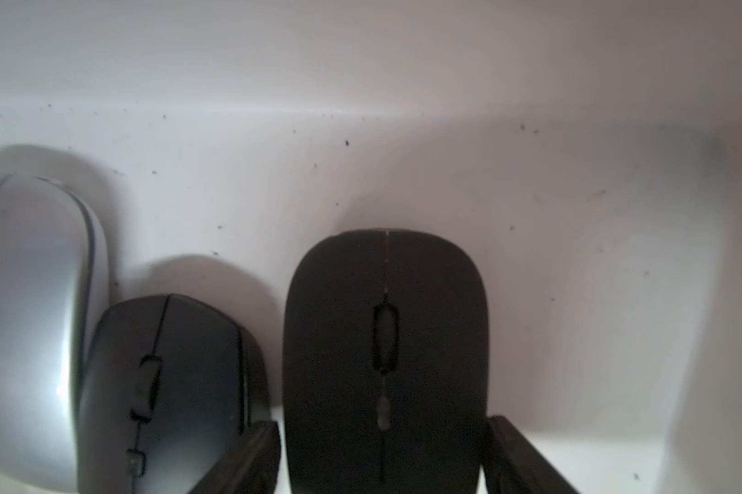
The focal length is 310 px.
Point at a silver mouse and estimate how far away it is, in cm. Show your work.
Pixel: (15, 307)
Edges: (22, 175), (22, 481)
Span in pixels = 481 - 175 = 306 px
Physical span: about 9.6 cm
Depth = focal length * physical span / span in pixels = 310 * 9.6 / 306 = 9.7 cm
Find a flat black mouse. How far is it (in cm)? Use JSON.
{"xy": [385, 331], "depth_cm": 8.1}
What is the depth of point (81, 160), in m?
0.103
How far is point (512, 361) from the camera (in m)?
0.104
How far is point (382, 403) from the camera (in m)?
0.081
